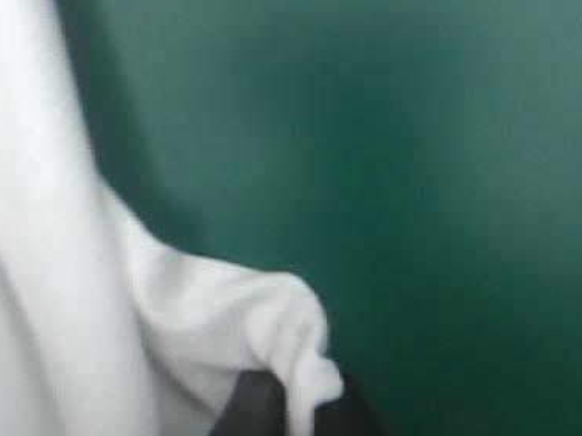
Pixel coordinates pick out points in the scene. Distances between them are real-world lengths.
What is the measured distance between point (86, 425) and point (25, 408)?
0.012 metres

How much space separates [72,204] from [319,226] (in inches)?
1.48

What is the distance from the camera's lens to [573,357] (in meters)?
0.120

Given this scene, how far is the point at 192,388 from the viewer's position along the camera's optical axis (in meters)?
0.125

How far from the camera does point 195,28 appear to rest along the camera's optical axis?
11.4 centimetres

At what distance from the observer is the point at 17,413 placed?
4.98 inches

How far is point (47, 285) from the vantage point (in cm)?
11.8

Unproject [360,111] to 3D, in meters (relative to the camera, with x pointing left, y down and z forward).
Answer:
(-0.010, -0.016, 0.115)

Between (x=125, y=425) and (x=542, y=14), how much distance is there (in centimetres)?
8.8

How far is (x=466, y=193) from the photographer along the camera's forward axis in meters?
0.116

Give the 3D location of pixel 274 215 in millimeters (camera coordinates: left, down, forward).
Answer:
(3, 0, 120)

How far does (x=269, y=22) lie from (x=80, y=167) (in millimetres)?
36

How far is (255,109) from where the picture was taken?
0.381ft

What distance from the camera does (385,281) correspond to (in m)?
0.120

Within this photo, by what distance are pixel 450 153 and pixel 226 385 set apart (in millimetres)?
51

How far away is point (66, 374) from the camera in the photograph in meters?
0.122

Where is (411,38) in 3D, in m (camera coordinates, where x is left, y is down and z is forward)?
(-0.017, -0.026, 0.112)
